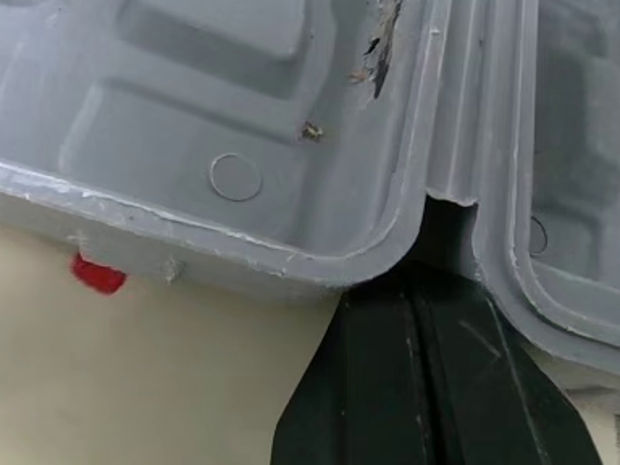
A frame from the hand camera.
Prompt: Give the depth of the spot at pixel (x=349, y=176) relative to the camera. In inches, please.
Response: 3.7 in.

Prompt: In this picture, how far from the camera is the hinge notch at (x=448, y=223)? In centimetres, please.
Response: I'd say 8.6 cm.

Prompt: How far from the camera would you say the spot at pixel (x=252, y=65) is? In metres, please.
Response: About 0.106 m from the camera.

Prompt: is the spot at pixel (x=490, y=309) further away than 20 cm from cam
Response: No.

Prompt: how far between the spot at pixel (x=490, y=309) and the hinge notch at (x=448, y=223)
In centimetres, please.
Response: Somewhere around 1.5 cm.

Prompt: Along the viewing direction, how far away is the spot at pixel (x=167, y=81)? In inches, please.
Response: Approximately 4.0 in.

